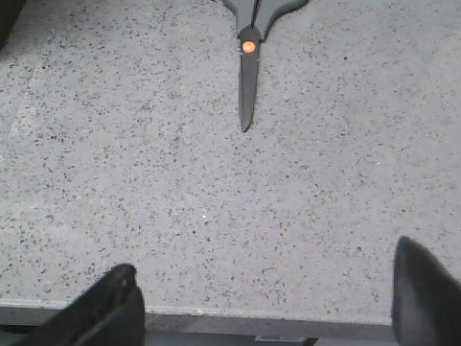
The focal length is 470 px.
Work out how the tool tip must move in its own frame to touch the scissors at (252, 23).
(A) left by 0.5 inches, down by 1.7 inches, forward by 12.3 inches (B) left by 0.5 inches, up by 1.7 inches, forward by 12.3 inches
Answer: B
